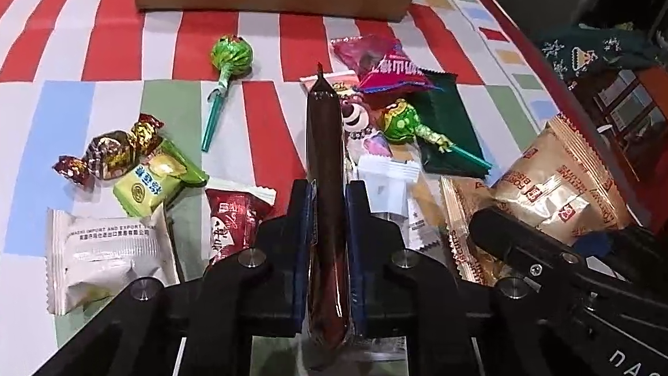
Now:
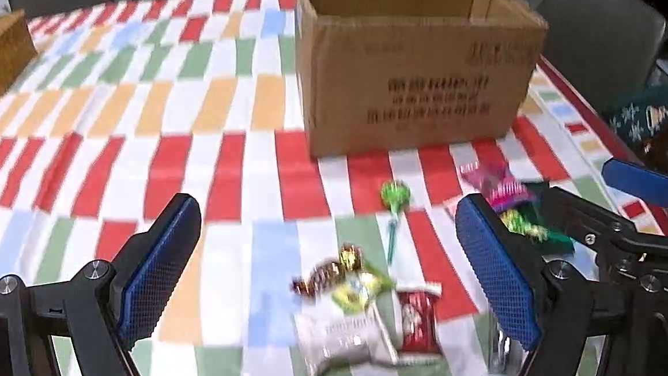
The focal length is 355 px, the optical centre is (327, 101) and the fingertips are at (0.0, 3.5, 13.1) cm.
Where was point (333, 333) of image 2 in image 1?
[87, 245]
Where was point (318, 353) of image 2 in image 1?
[63, 274]
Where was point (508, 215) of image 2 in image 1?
[395, 107]
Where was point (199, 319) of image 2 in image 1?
out of view
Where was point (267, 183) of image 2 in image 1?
[77, 36]
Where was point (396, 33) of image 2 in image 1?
out of view
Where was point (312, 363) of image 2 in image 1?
[61, 286]
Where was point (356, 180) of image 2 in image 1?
[186, 38]
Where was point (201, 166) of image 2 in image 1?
[15, 18]
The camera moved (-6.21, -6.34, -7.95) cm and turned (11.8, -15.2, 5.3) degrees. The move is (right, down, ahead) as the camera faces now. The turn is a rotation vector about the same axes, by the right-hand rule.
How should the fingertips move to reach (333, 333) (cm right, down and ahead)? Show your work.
Match in image 1: (87, 245)
Lens distortion: too large to triangulate
Depth: about 18.9 cm
Right of the camera: about 0.4 cm
Down from the camera: about 14.6 cm
From the fingertips = (right, down, depth) - fingertips = (0.4, 14.6, 18.9) - (0.0, 3.5, 13.1) = (0.4, 11.1, 5.8) cm
Would the fingertips close on that exact spot? no
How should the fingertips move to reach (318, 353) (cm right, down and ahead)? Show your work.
Match in image 1: (63, 274)
Lens distortion: too large to triangulate
Depth: about 19.6 cm
Right of the camera: about -0.6 cm
Down from the camera: about 17.1 cm
From the fingertips = (right, down, depth) - fingertips = (-0.6, 17.1, 19.6) - (0.0, 3.5, 13.1) = (-0.6, 13.6, 6.5) cm
Would the fingertips close on that exact spot? no
